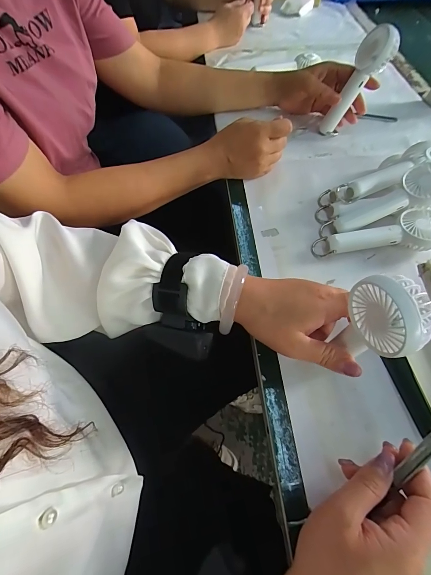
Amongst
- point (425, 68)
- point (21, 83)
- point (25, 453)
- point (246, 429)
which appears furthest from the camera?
point (246, 429)

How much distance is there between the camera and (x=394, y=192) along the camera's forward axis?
38.8 cm

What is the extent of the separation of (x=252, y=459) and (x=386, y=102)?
0.961 metres

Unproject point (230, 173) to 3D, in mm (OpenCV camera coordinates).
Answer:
(23, -169, 450)

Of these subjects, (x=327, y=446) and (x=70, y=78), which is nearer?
(x=327, y=446)

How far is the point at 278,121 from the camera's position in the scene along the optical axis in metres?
0.408

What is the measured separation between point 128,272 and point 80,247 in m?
0.059

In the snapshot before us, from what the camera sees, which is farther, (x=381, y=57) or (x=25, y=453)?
(x=381, y=57)

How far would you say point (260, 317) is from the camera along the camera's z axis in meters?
0.271

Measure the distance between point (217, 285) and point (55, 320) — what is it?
16.4cm

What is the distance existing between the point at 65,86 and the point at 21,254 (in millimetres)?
273

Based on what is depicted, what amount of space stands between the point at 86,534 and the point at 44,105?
43.3 cm

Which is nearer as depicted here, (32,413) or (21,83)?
(32,413)

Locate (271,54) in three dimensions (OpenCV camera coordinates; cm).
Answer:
(12.8, -52.8, 68.4)

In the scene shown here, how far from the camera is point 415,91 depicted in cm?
59.1

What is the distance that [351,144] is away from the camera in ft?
1.685

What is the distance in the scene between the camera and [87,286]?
0.291m

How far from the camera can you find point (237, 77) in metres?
0.512

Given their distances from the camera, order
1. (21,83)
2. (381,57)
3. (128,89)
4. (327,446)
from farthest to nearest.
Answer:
(128,89) → (381,57) → (21,83) → (327,446)

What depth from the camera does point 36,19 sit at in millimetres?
374

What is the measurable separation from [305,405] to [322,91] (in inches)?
18.00

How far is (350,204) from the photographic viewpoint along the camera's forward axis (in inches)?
16.12

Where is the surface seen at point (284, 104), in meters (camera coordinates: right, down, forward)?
(0.121, -0.321, 0.528)
